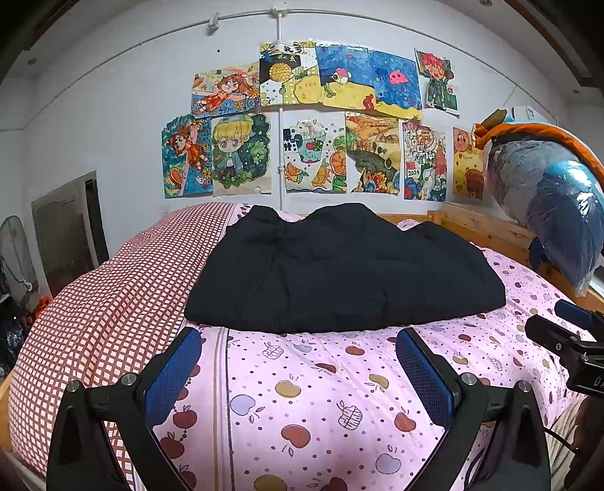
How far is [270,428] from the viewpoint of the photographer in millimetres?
126

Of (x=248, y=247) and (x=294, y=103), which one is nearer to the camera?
(x=248, y=247)

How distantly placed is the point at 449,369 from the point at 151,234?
53.3 cm

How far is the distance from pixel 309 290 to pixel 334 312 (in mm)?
40

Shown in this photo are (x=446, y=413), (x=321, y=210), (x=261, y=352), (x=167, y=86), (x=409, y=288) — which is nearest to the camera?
(x=446, y=413)

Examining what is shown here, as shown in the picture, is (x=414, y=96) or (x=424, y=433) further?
(x=414, y=96)

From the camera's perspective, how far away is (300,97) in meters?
0.840

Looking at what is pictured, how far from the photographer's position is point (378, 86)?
0.842m

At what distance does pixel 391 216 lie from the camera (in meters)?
0.957

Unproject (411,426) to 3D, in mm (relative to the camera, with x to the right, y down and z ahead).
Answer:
(87, 138, 125)

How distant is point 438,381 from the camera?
63mm

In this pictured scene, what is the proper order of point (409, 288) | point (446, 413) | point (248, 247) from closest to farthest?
point (446, 413), point (409, 288), point (248, 247)

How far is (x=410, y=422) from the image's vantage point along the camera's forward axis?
130 mm

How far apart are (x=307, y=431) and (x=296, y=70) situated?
111.2 cm

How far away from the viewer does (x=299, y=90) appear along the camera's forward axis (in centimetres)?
82.8

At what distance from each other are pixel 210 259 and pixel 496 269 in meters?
0.608

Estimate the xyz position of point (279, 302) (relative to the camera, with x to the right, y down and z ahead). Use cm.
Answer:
(-2.7, 6.9, 27.5)

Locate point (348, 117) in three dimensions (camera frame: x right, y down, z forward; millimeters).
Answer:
(198, -555, 887)

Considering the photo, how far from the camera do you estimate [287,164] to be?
935mm

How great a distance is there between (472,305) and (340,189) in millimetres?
771

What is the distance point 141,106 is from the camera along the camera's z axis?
0.791m

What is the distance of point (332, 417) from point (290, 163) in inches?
36.52

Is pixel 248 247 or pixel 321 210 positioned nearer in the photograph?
pixel 248 247
